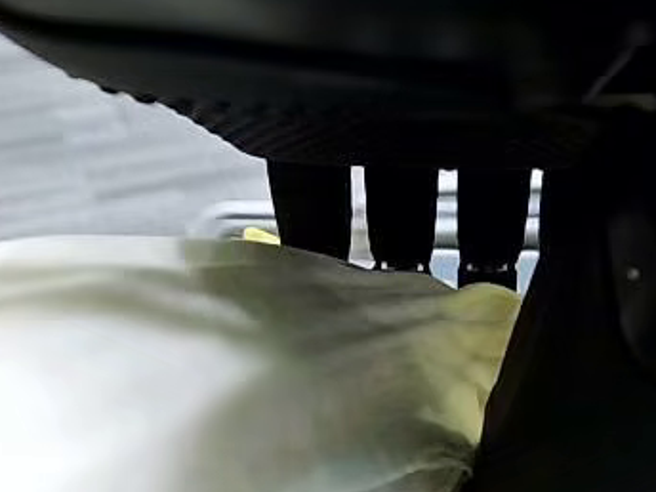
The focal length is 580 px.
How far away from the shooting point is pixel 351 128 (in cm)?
7.7

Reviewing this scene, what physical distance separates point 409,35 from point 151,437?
0.281ft

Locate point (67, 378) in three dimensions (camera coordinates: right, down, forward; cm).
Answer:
(-4.7, 2.5, 11.8)

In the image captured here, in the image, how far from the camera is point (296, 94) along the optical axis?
0.215ft

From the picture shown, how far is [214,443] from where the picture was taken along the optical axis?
0.106 metres

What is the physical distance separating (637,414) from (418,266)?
0.080m

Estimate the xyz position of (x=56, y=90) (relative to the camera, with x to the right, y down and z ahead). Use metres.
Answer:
(-0.586, -0.337, 1.519)

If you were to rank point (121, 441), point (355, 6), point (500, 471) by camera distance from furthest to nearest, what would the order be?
point (121, 441) → point (500, 471) → point (355, 6)

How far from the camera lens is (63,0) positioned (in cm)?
5.7

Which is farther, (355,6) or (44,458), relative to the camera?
(44,458)

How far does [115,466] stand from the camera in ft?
0.352

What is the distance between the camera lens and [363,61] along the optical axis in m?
0.057

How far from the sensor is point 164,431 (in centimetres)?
10.9

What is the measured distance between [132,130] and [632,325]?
144.3 cm

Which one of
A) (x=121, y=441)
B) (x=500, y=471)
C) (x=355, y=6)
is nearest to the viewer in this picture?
(x=355, y=6)

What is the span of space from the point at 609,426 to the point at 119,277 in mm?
100

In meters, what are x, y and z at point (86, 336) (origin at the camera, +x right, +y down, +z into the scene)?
(-0.045, 0.018, 0.122)

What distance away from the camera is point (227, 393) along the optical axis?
0.367 ft

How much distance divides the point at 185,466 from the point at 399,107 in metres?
0.074

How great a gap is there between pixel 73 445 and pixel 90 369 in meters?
0.014

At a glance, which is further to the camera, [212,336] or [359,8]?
[212,336]

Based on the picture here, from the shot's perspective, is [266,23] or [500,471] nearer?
[266,23]

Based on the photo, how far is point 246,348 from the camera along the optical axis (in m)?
0.117
